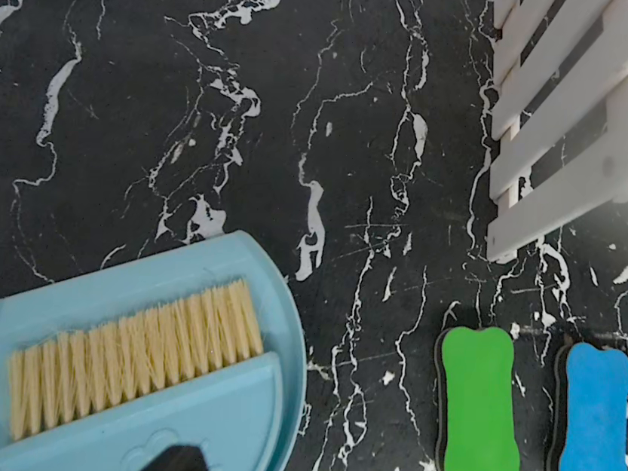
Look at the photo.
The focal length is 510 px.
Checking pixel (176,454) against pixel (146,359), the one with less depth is pixel (176,454).
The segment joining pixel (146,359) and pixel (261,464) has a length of 71 millimetres.
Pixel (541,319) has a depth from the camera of 273 millimetres.
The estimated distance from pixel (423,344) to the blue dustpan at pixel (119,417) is 142 millimetres.
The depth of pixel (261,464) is 250 millimetres.
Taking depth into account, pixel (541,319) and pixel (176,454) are 227 millimetres apart.
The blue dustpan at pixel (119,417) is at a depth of 262 millimetres.
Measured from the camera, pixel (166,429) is 261 millimetres away.
